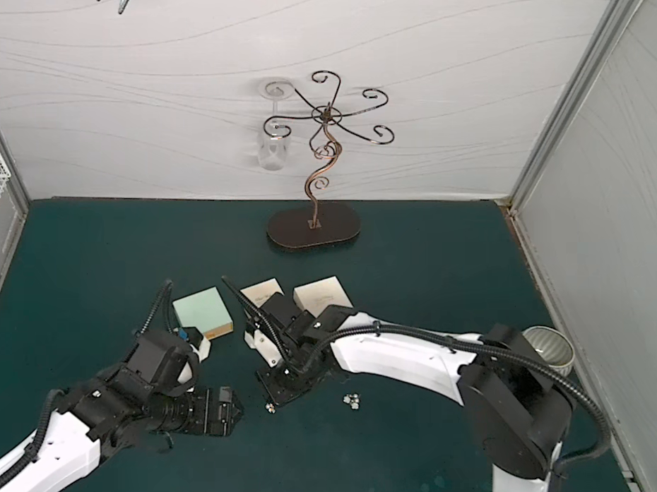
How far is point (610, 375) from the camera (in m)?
0.972
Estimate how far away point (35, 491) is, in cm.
47.8
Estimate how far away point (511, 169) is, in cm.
120.1
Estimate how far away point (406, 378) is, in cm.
58.0
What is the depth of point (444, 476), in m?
0.842
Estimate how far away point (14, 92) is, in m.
1.039
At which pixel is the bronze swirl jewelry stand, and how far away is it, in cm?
(328, 135), 98.8 cm
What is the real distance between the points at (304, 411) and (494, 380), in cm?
47.8
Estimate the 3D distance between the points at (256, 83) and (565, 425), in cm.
72.8
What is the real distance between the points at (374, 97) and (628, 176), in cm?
46.9
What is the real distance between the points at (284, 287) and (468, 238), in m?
0.472
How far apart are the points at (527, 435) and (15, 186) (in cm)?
112.1
